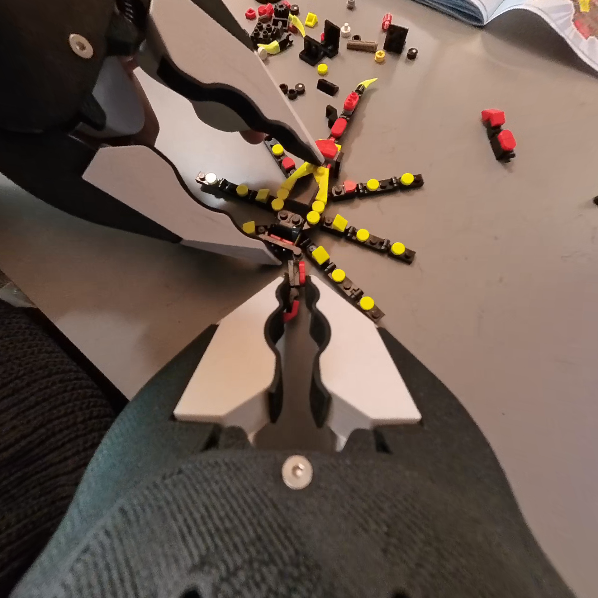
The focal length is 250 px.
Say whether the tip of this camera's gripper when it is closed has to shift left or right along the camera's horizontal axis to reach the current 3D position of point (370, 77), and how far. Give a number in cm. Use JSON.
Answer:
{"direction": "right", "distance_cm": 5.8}

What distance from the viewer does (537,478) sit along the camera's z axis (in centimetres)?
13.3

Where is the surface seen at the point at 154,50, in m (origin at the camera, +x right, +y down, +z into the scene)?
(-0.058, -0.100, 0.101)

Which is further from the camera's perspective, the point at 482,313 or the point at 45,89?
the point at 482,313

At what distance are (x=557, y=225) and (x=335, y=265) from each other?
153 mm

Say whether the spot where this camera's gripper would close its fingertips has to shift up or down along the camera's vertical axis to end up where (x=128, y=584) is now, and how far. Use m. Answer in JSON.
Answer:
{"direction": "down", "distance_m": 0.057}

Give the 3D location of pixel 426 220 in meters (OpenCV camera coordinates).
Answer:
(0.087, -0.054, 0.172)

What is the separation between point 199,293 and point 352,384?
0.416 feet

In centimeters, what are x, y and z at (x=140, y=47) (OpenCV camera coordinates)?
(-6.6, -10.5, 10.5)

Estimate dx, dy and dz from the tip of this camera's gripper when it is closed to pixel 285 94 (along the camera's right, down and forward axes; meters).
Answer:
(-0.011, -0.152, 0.051)

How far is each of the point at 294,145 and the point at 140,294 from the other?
0.135 metres

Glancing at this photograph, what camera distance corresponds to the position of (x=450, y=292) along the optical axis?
0.160 metres

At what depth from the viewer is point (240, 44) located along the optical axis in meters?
0.110

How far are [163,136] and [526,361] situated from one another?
0.970 ft

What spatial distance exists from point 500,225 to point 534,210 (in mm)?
27

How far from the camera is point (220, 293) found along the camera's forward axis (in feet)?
0.541

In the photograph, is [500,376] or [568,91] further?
[568,91]

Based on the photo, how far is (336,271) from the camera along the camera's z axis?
0.510 ft

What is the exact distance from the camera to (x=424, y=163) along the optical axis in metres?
0.184

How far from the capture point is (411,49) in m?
0.206

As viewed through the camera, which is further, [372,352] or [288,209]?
[288,209]

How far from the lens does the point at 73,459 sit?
124 mm

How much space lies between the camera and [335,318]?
9.8 cm

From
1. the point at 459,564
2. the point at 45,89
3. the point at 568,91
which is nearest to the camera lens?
the point at 459,564

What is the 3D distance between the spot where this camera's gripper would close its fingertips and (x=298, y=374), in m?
0.060

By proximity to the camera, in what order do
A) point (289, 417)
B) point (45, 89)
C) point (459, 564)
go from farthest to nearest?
point (289, 417) → point (45, 89) → point (459, 564)

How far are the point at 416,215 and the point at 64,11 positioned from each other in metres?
0.184
